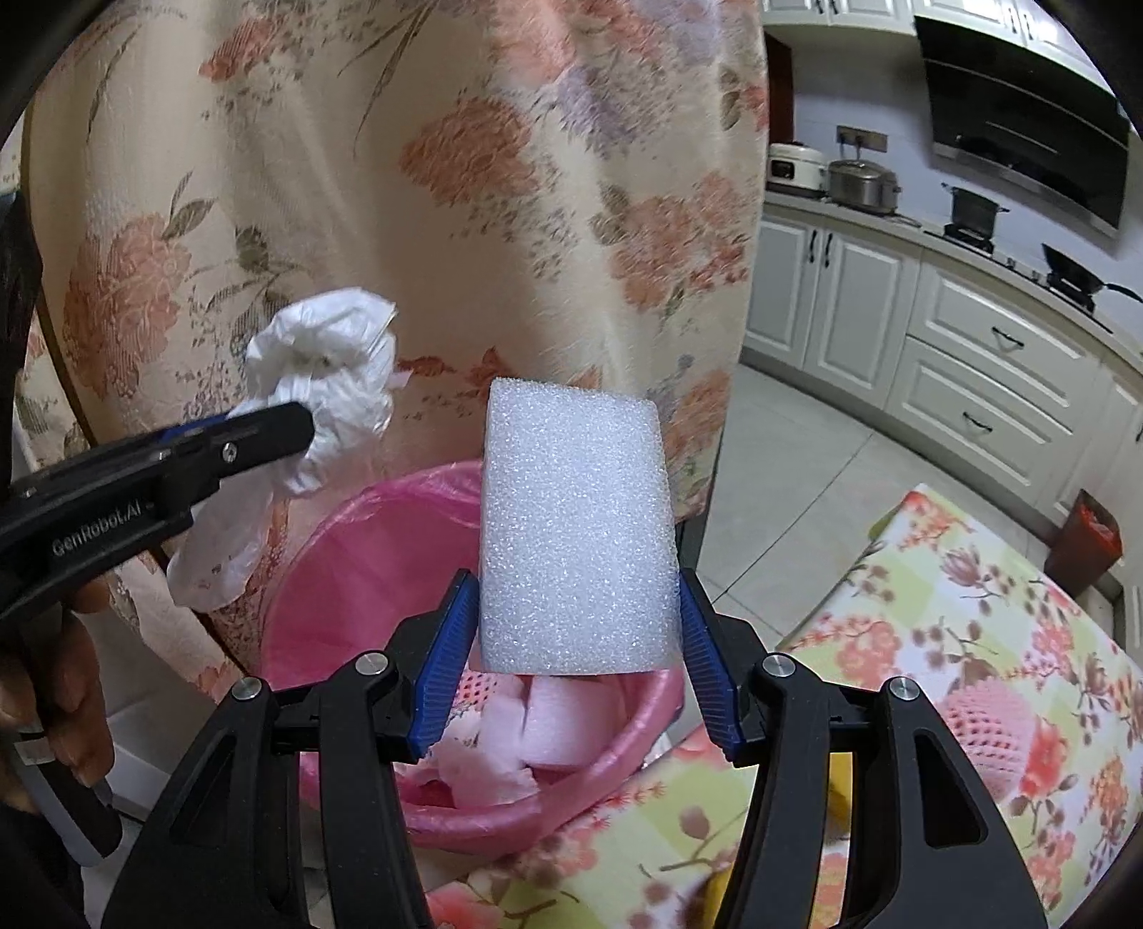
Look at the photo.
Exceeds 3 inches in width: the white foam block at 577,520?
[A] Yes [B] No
B
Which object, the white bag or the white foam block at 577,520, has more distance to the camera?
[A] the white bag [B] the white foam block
A
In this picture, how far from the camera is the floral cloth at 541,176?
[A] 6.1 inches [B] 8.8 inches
B
